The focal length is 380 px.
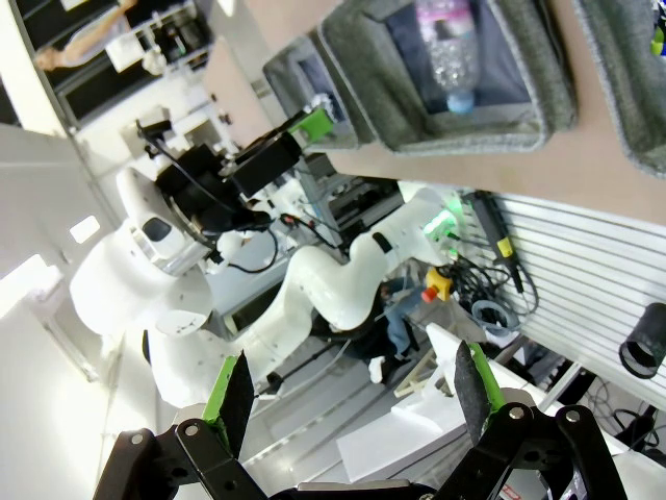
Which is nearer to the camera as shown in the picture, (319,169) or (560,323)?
(560,323)

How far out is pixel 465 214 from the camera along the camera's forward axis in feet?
2.694

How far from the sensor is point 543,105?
274 mm

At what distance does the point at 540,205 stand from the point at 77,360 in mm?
2846

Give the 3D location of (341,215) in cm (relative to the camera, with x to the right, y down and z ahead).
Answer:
(5.9, -25.5, 219.0)

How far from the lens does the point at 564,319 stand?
715mm

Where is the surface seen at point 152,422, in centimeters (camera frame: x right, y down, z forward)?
(-145.7, 132.6, 267.1)

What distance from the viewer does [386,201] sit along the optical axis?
2126 millimetres

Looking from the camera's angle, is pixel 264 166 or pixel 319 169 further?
pixel 319 169

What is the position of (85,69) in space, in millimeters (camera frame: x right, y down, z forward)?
(-3770, -2913, 4446)

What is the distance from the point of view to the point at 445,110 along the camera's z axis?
1.581 feet

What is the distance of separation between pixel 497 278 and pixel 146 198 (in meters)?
0.791

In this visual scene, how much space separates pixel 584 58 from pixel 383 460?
95.7 cm

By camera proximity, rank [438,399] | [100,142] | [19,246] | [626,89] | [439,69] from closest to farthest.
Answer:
[626,89], [439,69], [438,399], [19,246], [100,142]

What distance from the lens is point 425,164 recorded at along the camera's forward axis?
0.616 meters

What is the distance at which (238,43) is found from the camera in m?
1.638

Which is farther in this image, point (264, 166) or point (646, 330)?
point (646, 330)

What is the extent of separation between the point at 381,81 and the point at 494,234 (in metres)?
0.409

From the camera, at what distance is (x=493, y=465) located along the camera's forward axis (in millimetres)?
74

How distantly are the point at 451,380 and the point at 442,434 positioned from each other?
0.897 ft

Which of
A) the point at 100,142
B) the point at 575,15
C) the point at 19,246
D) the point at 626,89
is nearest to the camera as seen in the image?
the point at 626,89

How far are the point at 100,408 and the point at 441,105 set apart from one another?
106.88 inches

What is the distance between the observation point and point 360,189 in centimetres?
237.2
